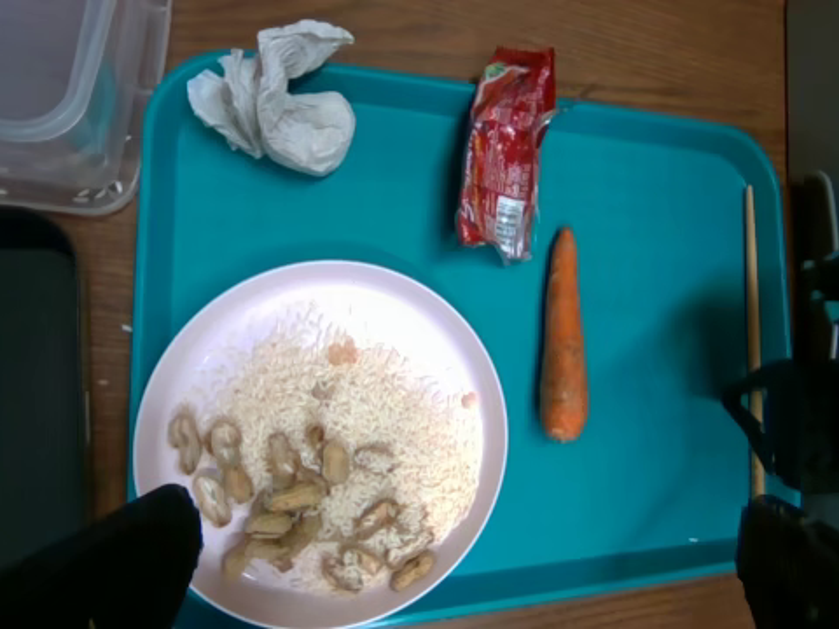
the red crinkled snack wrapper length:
0.117 m
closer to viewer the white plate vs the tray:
the white plate
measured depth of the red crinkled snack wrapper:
0.338 m
